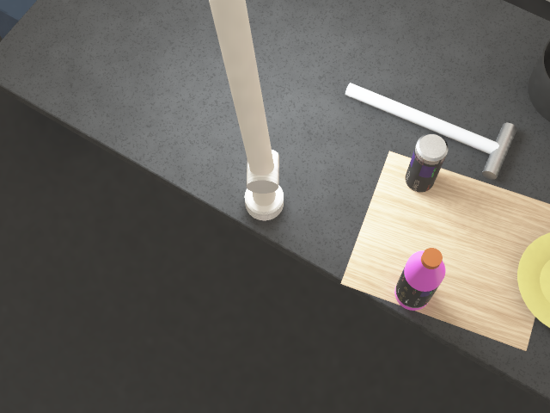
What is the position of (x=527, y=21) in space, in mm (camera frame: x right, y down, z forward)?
(505, -371, 1537)

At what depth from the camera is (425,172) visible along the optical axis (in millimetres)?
1311

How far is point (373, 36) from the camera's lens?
152.5 cm

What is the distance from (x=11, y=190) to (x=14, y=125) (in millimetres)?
239

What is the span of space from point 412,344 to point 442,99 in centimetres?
96.9

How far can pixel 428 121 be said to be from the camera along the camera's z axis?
142.2 cm

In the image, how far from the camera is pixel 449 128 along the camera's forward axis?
55.67 inches

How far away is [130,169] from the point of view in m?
2.448

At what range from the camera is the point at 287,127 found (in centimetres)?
144.6

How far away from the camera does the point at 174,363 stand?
2.202 meters

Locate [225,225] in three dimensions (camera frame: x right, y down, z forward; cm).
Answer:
(-15.4, 6.0, 236.9)

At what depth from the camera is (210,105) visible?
4.812ft

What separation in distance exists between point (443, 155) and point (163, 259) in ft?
4.096

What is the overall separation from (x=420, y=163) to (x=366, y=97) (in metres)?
0.215
